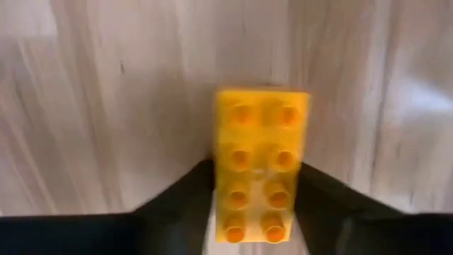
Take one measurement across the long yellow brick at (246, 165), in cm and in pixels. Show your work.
True span ~ 3.2 cm
Edges: (215, 165), (300, 166)
Span in the image = sqrt((300 - 215)**2 + (166 - 165)**2) = 85 px
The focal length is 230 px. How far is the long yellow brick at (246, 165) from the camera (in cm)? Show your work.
Depth = focal length * true span / span in the image = 230 * 3.2 / 85 = 8.7 cm
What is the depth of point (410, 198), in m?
0.124
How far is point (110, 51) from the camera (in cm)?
8.4
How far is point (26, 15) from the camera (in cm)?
7.8
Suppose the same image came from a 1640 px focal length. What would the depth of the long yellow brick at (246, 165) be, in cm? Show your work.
Depth = focal length * true span / span in the image = 1640 * 3.2 / 85 = 61.7 cm
